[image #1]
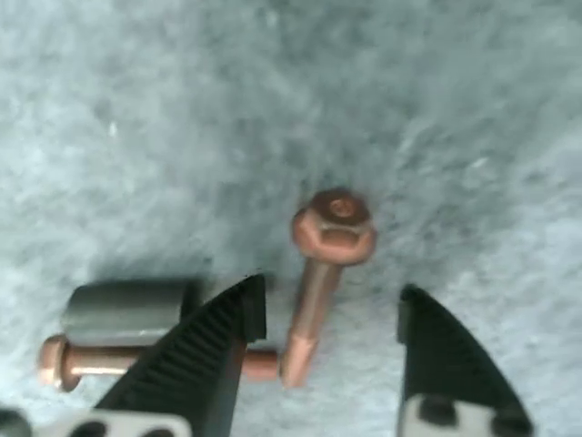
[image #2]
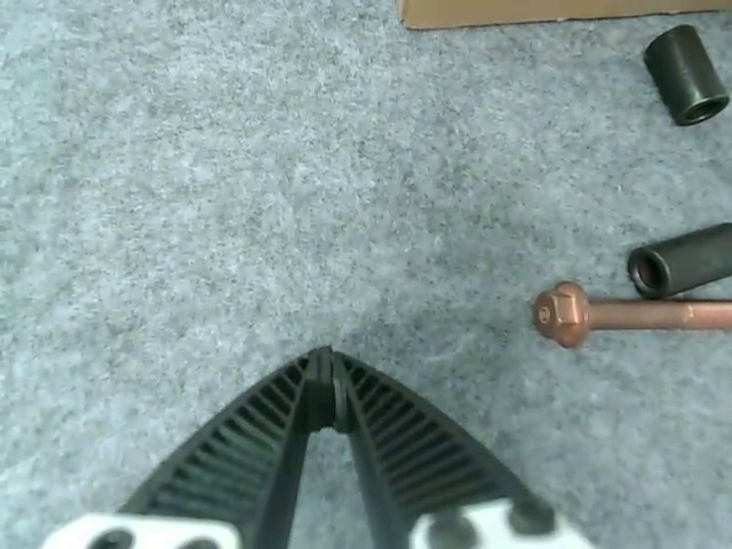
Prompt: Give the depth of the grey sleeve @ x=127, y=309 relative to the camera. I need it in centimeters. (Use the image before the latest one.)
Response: It's about 11.3 centimetres away.

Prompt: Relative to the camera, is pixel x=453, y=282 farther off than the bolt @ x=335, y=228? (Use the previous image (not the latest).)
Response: Yes.

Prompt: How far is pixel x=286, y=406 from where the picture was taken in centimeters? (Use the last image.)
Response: Close to 10.7 centimetres.

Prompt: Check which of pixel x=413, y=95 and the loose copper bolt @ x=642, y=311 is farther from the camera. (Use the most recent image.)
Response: Pixel x=413, y=95 lies farther out.

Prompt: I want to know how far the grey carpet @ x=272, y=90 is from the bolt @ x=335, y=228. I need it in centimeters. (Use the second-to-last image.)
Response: About 3.3 centimetres, straight-line.

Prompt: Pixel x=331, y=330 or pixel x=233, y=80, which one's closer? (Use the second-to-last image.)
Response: Pixel x=233, y=80, it seems.

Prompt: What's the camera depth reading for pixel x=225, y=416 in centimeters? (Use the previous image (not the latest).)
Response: Roughly 9.1 centimetres.

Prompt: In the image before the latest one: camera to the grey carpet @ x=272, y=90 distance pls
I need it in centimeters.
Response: It's roughly 8.9 centimetres from the lens.

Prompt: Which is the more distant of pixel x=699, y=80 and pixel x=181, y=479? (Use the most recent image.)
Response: I think pixel x=699, y=80.

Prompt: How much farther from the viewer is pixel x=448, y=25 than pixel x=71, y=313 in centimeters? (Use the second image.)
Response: Approximately 5.1 centimetres.

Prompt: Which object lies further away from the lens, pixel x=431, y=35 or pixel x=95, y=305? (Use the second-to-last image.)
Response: Pixel x=95, y=305.

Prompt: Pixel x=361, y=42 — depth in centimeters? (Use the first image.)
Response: Approximately 8.3 centimetres.

